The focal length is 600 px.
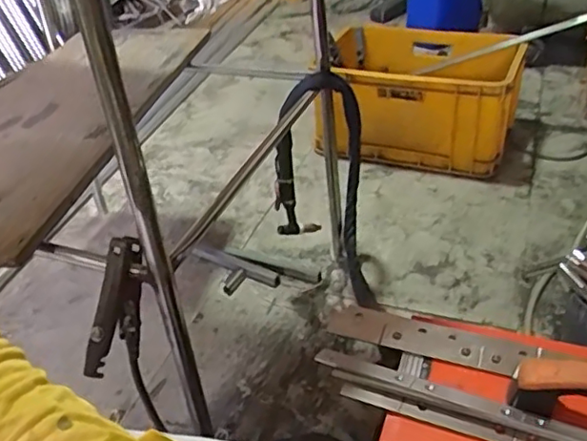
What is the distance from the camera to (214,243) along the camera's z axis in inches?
56.07

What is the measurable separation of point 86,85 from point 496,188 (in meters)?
1.027

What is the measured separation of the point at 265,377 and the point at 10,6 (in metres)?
1.973

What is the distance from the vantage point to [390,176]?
162.1 centimetres

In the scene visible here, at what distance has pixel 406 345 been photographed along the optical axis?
623 mm

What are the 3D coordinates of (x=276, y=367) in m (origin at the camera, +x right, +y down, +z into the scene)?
(-0.031, 0.275, 1.116)

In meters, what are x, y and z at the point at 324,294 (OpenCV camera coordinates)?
(0.065, 0.155, 1.255)

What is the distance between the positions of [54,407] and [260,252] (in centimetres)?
111.5

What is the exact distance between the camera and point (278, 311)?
47.62 inches

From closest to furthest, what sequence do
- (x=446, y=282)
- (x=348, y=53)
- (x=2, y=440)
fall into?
(x=2, y=440) < (x=446, y=282) < (x=348, y=53)

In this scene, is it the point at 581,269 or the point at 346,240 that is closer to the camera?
the point at 581,269

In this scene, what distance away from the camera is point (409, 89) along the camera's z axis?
61.49 inches

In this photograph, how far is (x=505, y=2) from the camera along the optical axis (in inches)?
86.67

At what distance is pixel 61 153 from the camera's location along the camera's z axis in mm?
844

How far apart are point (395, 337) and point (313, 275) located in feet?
2.252

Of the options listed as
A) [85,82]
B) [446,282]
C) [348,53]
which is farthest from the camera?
[348,53]

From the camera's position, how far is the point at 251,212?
156.6cm

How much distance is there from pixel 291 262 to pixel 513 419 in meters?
0.843

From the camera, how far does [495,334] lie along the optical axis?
0.626m

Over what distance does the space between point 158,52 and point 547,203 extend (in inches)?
38.43

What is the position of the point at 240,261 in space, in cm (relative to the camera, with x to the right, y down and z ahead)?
(-11.9, 9.1, 134.1)

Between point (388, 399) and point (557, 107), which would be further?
point (557, 107)

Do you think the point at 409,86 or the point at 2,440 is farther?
the point at 409,86
